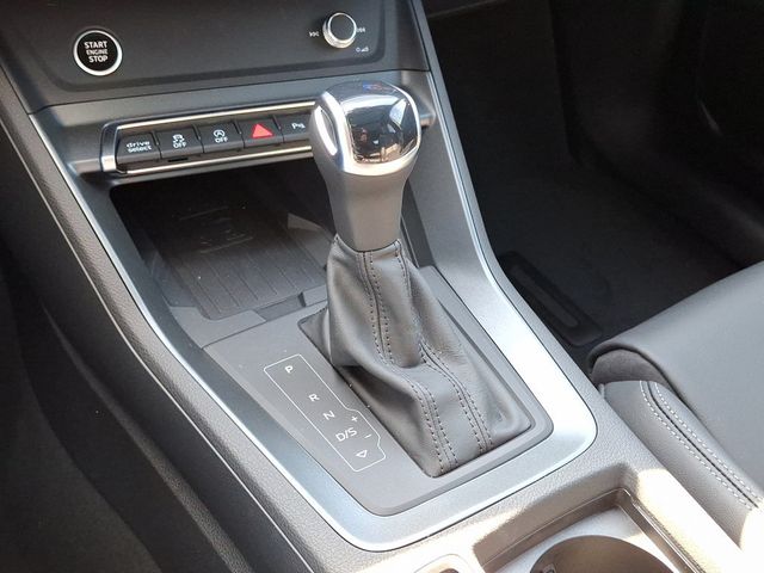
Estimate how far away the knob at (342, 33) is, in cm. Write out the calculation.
Edges: (339, 12), (339, 49)
Physical span ≈ 3.5 cm
Apparent span = 49 - 12 = 37 px
Focal length ≈ 550 px
Distance from the camera = focal length × physical span / apparent span = 550 × 3.5 / 37 = 52.0 cm
